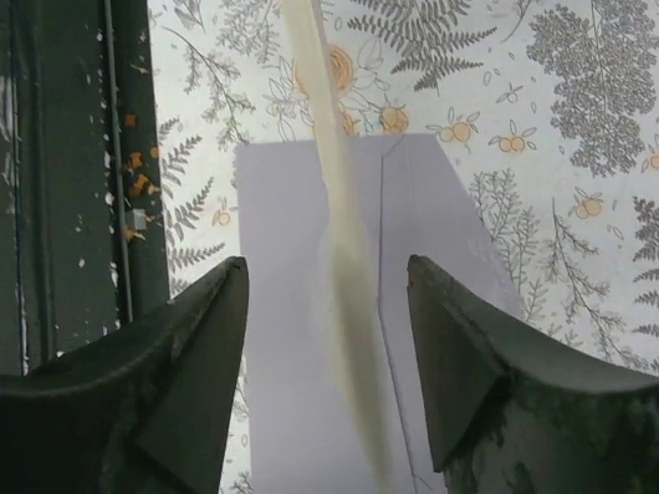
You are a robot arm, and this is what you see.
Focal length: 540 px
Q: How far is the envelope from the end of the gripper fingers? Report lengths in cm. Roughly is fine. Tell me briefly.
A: About 20 centimetres from the envelope.
